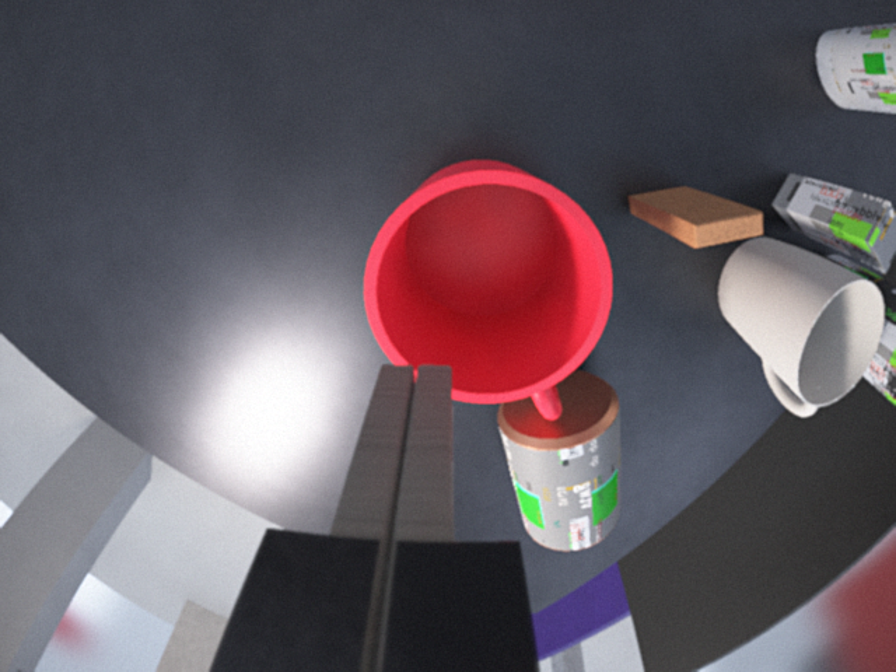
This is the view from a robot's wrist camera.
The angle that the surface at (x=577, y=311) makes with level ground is 90°.
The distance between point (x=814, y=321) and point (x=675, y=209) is 9cm.
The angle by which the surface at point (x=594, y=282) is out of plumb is 1°.
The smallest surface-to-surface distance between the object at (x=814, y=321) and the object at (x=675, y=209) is 5cm.
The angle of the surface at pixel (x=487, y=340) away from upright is 0°.
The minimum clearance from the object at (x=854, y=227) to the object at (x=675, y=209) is 7cm.
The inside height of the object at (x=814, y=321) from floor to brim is 9cm.
